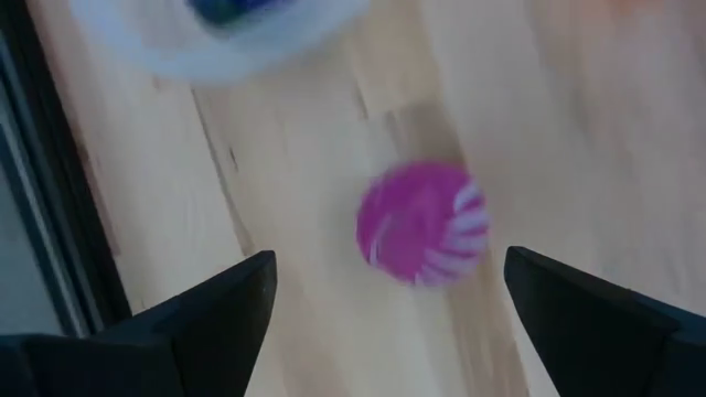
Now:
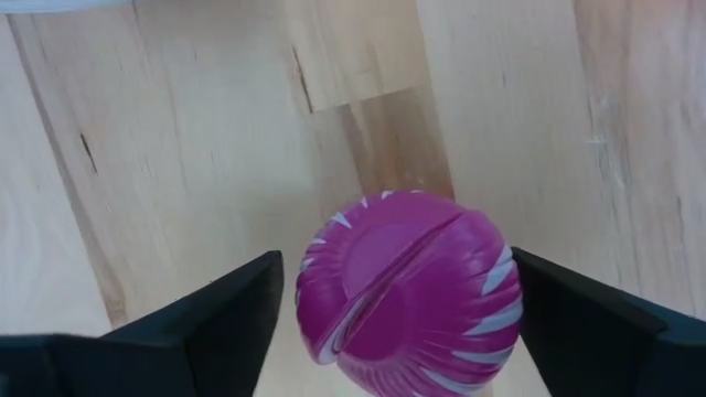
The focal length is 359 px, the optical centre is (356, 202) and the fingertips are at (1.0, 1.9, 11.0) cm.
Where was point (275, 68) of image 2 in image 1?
[343, 94]
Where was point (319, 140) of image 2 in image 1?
[372, 136]
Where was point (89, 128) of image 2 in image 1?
[235, 147]
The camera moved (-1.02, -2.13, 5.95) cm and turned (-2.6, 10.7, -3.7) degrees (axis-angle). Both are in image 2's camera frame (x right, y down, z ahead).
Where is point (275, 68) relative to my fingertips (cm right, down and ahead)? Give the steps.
Same point in image 1: (343, 94)
Lens distortion: small
Without the rotation = (343, 94) rotated by (2.6, -10.7, 3.7) degrees = (282, 70)
Disparity in x = 282 − 275 = 7 px, too small to triangulate
Depth by eye ≈ 11.2 cm
Right of the camera = (x − centre x) × depth ÷ focal length = (275 − 356) × 11.2 ÷ 359 = -2.5 cm
Down from the camera = (y − centre y) × depth ÷ focal length = (68 − 202) × 11.2 ÷ 359 = -4.2 cm
Offset = (right, down, depth) − fingertips = (-2.5, -4.2, 11.2) − (1.0, 1.9, 11.0) = (-3.5, -6.1, 0.2) cm
Between the fingers? no
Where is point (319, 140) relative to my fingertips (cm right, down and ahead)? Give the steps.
Same point in image 1: (372, 136)
Lens distortion: small
Without the rotation = (372, 136) rotated by (2.6, -10.7, 3.7) degrees = (309, 117)
Disparity in y = 117 − 140 = -23 px
Pixels from centre = 117 − 202 = -85 px
Depth = (focal length × move down − pixels from centre × move ahead) ÷ disparity = (359 × (-2.13) − (-85) × 5.95) ÷ (-23) = (-764.67 − (-505.75)) ÷ (-23) = -258.92 ÷ (-23) = 11.3 cm
Right of the camera = (x − centre x) × depth ÷ focal length = (319 − 356) × 11.3 ÷ 359 = -1.2 cm
Down from the camera = (y − centre y) × depth ÷ focal length = (140 − 202) × 11.3 ÷ 359 = -2.0 cm
Offset = (right, down, depth) − fingertips = (-1.2, -2.0, 11.3) − (1.0, 1.9, 11.0) = (-2.2, -3.9, 0.3) cm
Between the fingers? no
